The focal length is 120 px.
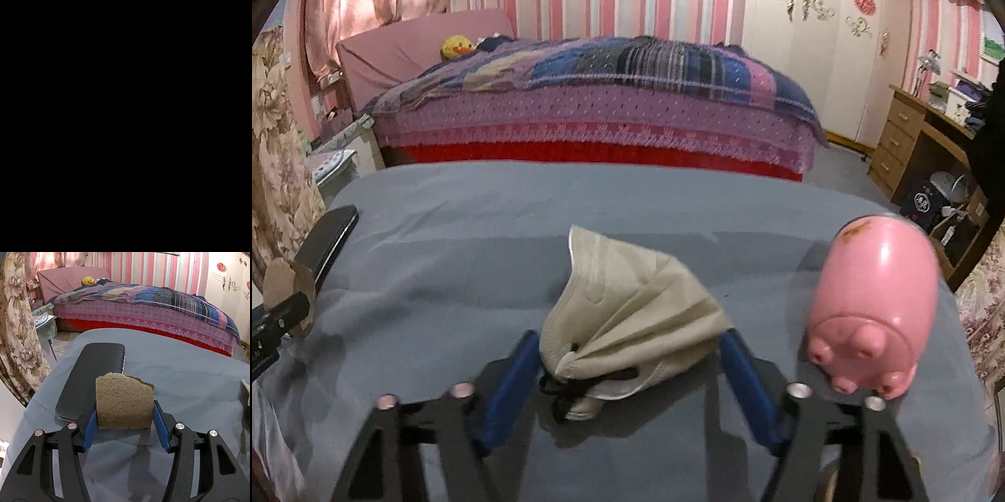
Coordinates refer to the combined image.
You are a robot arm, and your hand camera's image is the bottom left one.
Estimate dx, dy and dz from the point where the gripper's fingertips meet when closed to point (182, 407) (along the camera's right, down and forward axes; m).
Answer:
(0.075, 0.008, 0.009)

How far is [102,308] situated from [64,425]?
1.112 m

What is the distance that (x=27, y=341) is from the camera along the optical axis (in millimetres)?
426

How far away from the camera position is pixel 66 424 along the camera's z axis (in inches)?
5.13

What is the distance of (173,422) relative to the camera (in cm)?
8.0

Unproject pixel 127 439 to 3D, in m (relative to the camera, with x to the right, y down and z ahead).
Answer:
(0.003, 0.067, 0.115)

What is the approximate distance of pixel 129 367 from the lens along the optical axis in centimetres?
19.8

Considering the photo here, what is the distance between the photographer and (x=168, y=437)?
66 millimetres

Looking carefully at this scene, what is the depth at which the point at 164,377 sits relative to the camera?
0.181 m

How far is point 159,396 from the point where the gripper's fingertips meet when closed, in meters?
0.053

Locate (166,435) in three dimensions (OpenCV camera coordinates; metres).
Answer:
(0.027, 0.038, 0.067)

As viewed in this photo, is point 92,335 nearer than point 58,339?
Yes

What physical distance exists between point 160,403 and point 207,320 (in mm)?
980

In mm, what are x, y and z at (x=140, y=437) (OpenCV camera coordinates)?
(17, 66, 119)

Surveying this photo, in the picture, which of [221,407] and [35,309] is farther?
[35,309]

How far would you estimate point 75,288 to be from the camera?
4.728 ft

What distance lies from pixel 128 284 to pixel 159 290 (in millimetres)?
1680

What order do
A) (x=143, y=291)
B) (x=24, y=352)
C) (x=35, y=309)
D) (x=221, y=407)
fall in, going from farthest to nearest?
(x=35, y=309)
(x=143, y=291)
(x=24, y=352)
(x=221, y=407)

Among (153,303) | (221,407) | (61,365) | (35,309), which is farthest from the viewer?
(35,309)

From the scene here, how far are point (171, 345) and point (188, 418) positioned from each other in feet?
0.553

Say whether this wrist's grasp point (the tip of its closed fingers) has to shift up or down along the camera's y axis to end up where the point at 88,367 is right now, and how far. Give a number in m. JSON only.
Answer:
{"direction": "up", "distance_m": 0.046}

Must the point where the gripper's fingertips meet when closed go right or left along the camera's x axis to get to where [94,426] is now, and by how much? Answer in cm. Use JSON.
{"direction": "left", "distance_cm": 2.6}

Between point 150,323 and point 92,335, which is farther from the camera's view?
point 150,323

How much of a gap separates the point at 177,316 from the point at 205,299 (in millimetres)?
1550

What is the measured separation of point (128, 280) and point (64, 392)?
10.224 ft

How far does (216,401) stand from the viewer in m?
0.148

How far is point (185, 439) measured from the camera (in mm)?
59
